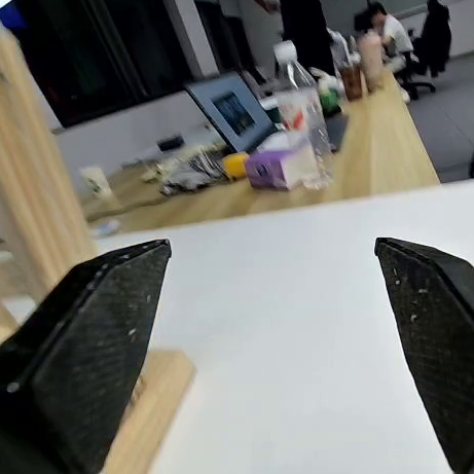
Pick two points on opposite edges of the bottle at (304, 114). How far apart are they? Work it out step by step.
Physical span ≈ 6.9 cm
Opposite edges: (282, 120), (321, 111)
Apparent span = √((321 − 282)² + (120 − 111)²) = 40 px
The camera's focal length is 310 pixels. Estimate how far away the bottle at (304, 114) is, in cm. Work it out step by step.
Distance = focal length × physical span ÷ apparent span = 310 × 6.9 ÷ 40 = 53.5 cm
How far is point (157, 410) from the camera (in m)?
0.217
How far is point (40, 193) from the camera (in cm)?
15.5
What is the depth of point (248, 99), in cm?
100.4
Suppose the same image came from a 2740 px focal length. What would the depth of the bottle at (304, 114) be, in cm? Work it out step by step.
Distance = focal length × physical span ÷ apparent span = 2740 × 6.9 ÷ 40 = 472.6 cm
